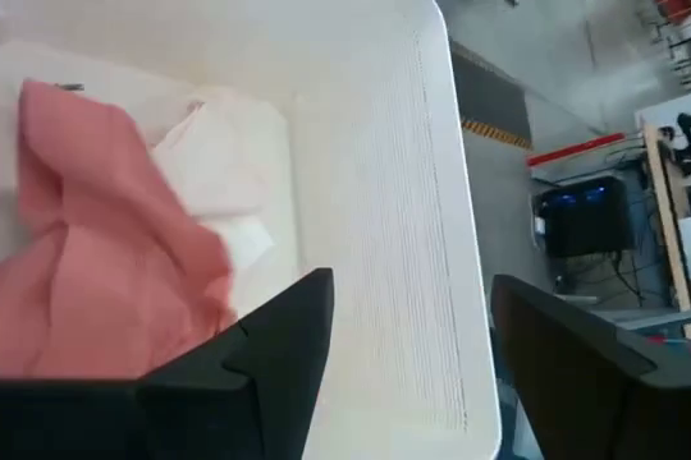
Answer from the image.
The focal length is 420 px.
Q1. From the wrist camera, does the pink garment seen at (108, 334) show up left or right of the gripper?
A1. Left

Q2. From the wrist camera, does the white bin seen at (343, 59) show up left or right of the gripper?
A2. Left

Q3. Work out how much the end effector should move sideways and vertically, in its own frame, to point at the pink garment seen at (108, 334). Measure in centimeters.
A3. Left: 20.3 centimeters and down: 12.1 centimeters

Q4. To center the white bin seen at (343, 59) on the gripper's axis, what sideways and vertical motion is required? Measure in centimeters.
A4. Left: 3.7 centimeters and up: 7.2 centimeters

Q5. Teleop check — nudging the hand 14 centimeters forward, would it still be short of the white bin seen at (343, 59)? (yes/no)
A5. Yes

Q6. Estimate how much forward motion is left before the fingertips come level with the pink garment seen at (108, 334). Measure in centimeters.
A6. 16.0 centimeters

